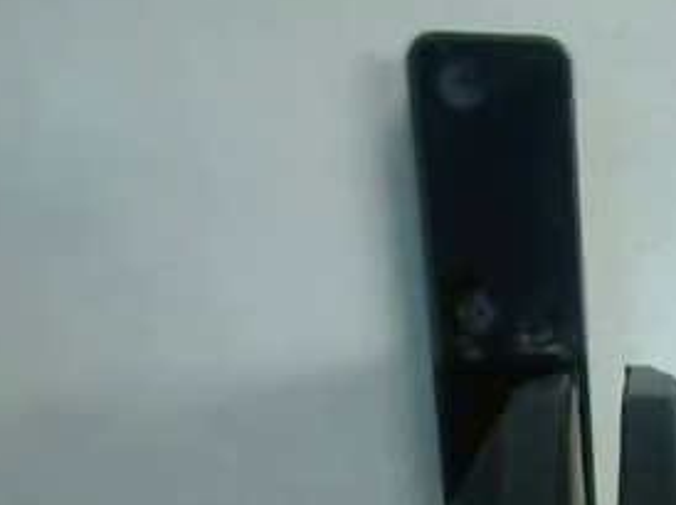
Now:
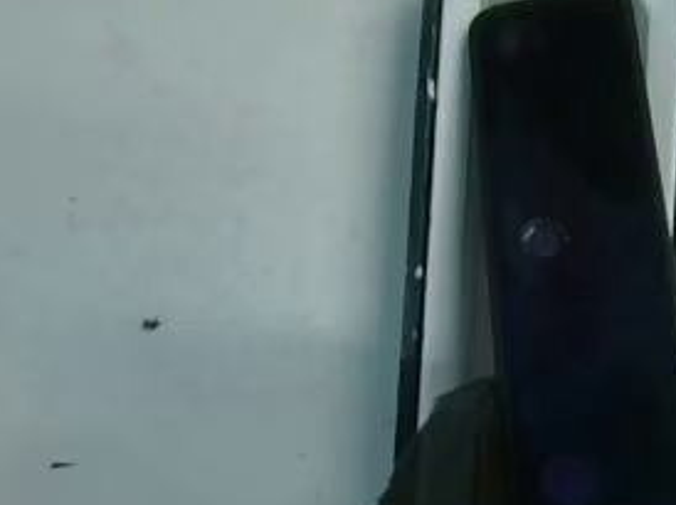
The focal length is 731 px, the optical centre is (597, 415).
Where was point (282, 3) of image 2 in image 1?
out of view
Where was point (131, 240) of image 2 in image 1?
out of view
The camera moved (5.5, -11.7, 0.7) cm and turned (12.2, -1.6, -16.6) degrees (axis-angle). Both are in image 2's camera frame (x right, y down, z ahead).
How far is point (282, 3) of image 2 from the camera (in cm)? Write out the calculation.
In image 1: out of view, so can't triangulate
Depth ≈ 14.3 cm
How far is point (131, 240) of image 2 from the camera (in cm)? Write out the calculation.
In image 1: out of view, so can't triangulate
Depth ≈ 13.7 cm
